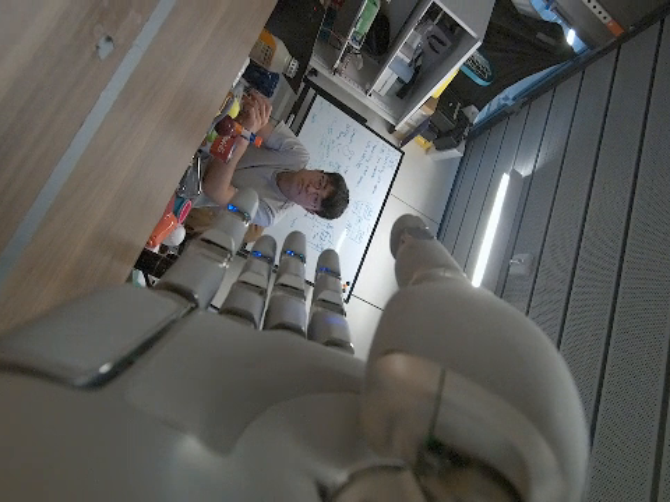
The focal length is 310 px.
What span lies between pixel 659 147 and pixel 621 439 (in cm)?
123.5

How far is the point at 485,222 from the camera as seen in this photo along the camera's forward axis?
2.23 meters

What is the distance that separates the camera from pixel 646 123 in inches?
58.81

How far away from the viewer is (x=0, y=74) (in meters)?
0.16

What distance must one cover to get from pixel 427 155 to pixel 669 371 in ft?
6.96

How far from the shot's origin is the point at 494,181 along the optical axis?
2327 millimetres

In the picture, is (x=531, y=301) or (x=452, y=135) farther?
(x=452, y=135)

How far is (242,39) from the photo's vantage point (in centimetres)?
48.1

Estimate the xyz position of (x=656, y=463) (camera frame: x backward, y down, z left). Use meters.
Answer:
(-0.945, 0.643, -1.052)

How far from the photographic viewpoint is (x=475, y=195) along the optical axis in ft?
8.10

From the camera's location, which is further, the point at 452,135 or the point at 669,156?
the point at 452,135

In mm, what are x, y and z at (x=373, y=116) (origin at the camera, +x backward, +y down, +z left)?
(-2465, -986, -310)

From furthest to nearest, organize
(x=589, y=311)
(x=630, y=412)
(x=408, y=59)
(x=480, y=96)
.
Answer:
1. (x=480, y=96)
2. (x=408, y=59)
3. (x=589, y=311)
4. (x=630, y=412)

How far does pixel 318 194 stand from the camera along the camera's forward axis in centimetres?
134.2

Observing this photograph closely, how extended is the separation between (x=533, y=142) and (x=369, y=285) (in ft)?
4.99

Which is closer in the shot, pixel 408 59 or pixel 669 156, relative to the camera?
pixel 669 156

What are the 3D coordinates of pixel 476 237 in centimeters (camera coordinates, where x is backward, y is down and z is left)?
(-223.2, -8.9, -104.8)

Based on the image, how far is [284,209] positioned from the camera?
1385 millimetres

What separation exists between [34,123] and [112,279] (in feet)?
0.86

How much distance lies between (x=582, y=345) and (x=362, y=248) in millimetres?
1336

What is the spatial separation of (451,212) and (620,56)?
4.418 ft

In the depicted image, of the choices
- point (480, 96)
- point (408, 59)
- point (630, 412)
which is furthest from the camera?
point (480, 96)

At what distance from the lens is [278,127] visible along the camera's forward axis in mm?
1371
